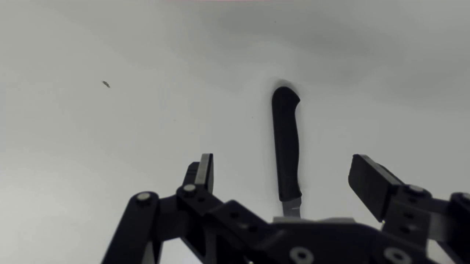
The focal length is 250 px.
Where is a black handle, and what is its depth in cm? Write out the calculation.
Position in the image: (286, 100)
Endpoints: (285, 87), (287, 200)
Span in the image = sqrt((287 - 285)^2 + (200 - 87)^2) = 113 px
Actual span: about 10.2 cm
Depth = focal length * actual span / span in the image = 250 * 10.2 / 113 = 22.6 cm
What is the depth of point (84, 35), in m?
0.21
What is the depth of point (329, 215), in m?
0.24
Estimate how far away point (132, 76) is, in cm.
21.9
